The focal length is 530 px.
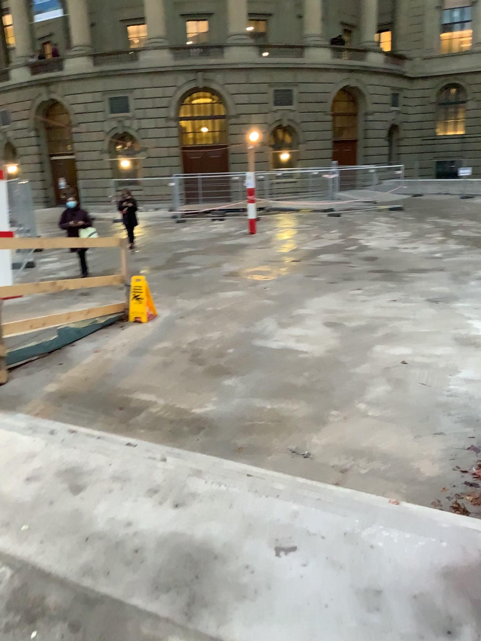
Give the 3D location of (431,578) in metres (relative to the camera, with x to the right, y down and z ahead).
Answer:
(0.62, 0.86, 1.72)

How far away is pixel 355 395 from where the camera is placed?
4914 mm

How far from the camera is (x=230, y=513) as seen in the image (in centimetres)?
208

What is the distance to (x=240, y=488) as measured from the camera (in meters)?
2.31

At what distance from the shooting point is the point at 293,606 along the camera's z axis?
1641mm

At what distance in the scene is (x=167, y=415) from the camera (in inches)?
186

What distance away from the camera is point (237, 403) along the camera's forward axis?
192 inches

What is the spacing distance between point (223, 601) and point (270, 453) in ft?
7.91

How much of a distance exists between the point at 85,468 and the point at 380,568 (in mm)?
1384

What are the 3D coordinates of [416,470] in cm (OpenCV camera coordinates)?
(124, 110, 373)

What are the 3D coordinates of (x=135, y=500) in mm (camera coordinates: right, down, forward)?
(-435, 782, 2217)

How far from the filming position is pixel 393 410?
459cm

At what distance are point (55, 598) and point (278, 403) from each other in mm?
3275

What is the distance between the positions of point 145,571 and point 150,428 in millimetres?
2720

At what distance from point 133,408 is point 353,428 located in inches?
77.9

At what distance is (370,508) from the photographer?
2254mm

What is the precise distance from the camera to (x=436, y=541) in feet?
6.22
